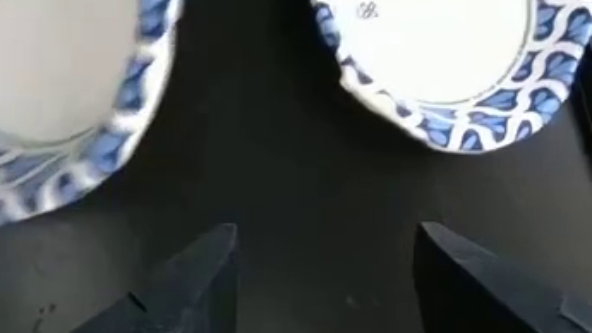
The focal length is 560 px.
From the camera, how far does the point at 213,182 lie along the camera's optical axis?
0.31 meters

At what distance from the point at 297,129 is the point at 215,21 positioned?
79 mm

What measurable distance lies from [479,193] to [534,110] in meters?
0.06

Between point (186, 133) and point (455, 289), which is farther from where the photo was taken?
point (186, 133)

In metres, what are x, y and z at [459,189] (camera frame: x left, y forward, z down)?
(-0.101, 0.346, 0.014)

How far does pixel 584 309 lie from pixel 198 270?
0.05 meters

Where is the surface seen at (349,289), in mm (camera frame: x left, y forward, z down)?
(-31, 324, 71)

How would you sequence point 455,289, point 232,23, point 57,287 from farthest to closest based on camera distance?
point 232,23
point 57,287
point 455,289

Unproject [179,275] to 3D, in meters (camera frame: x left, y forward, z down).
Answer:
(0.017, 0.081, 0.016)

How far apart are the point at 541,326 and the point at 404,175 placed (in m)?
0.28

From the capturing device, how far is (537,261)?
13.88 inches

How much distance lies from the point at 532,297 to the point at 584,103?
343 mm

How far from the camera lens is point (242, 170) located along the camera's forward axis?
1.044 ft

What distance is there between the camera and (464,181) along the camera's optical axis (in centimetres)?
34.7

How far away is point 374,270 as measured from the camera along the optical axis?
1.078 ft

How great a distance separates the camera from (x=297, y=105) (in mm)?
330

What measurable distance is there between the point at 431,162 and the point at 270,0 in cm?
13.9

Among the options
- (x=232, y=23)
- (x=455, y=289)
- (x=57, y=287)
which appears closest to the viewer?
(x=455, y=289)

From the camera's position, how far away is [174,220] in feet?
1.01

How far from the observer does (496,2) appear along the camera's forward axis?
1.173 ft

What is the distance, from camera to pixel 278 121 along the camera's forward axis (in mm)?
326

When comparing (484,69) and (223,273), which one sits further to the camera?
(484,69)

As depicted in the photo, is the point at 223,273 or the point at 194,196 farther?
the point at 194,196
